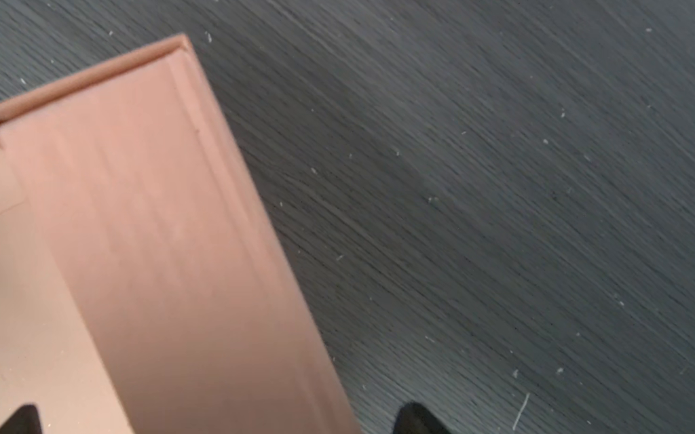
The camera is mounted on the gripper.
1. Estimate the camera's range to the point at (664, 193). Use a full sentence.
The estimated depth of the point at (664, 193) from the camera is 26.0 cm.
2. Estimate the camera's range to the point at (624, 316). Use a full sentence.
The estimated depth of the point at (624, 316) from the camera is 25.7 cm.
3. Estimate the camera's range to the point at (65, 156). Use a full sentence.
The estimated depth of the point at (65, 156) from the camera is 7.1 cm.
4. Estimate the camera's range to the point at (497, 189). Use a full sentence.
The estimated depth of the point at (497, 189) from the camera is 22.9 cm.
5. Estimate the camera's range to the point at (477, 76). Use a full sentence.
The estimated depth of the point at (477, 76) from the camera is 22.1 cm.
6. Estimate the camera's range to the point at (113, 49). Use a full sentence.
The estimated depth of the point at (113, 49) from the camera is 16.2 cm.
